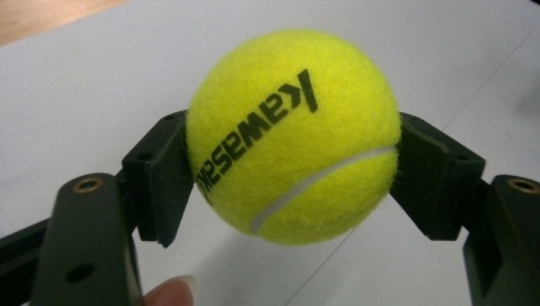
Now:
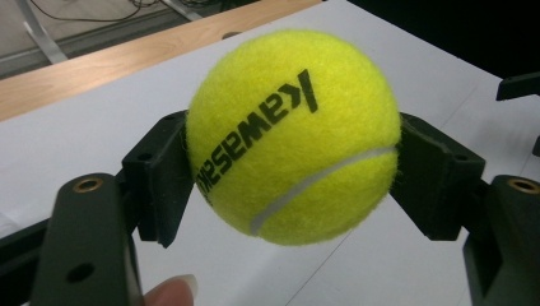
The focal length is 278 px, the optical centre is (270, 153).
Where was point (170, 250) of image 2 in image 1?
hidden
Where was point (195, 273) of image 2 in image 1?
[191, 250]
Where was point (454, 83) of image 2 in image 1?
[505, 24]
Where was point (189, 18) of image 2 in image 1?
out of view
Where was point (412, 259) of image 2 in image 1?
hidden
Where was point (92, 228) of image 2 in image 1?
on the gripper
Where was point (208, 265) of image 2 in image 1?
[206, 241]
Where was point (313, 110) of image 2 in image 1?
moved
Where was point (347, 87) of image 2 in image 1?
moved
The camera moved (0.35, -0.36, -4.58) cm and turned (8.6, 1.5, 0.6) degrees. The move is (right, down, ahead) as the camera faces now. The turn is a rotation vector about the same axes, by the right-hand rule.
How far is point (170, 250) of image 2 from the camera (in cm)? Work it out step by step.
Same point in image 1: hidden, so can't triangulate
Estimated depth ≈ 20.8 cm
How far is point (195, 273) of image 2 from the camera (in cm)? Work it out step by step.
Same point in image 1: (191, 250)
Lens distortion: small
Corrected for the turn = (191, 250) rotated by (-8.6, -1.5, -0.6) degrees = (179, 302)
Shift in y = 302 − 273 = 29 px
Pixels from centre = 302 − 153 = 149 px
Depth = (focal length × move down − pixels from centre × move ahead) / shift = (278 × (-0.36) − 149 × (-4.58)) / 29 = (-100.08 − (-682.42)) / 29 = 582.34 / 29 = 20.1 cm
